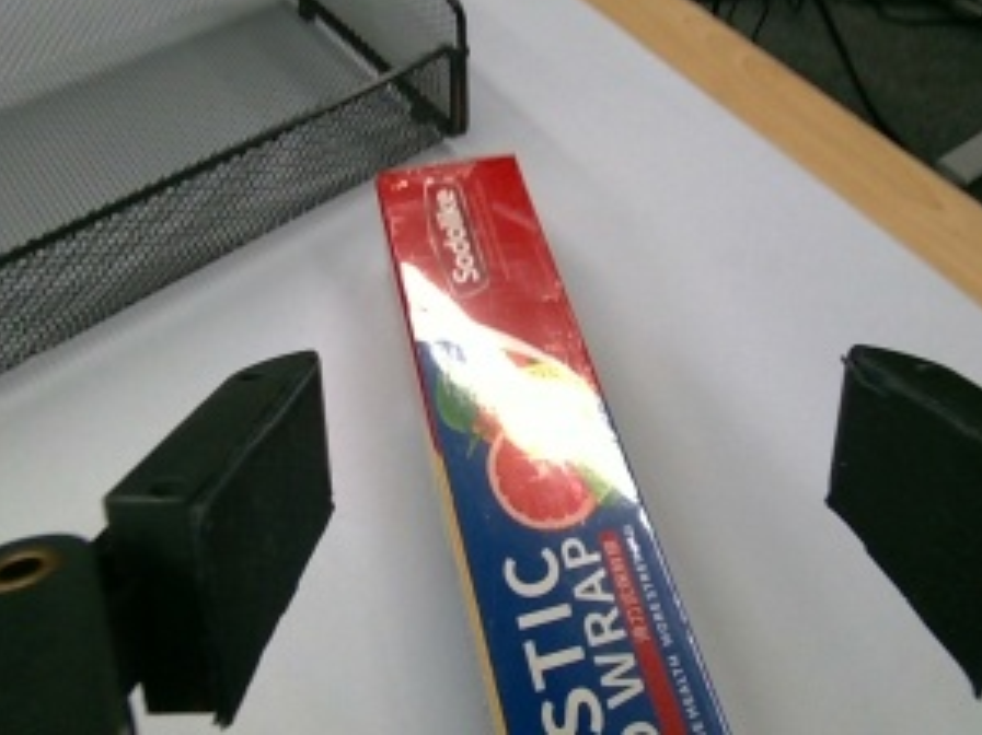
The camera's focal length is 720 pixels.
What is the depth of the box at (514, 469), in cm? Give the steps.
Actual size ≈ 4.9 cm
Edges: (449, 494), (612, 433)
Size in pixels = √((612 - 449)² + (494 - 433)²) = 174 px
Depth = focal length × actual size / size in pixels = 720 × 4.9 / 174 = 20.3 cm
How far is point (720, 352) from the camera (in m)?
0.287
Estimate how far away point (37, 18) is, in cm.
38.5
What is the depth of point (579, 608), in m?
0.180
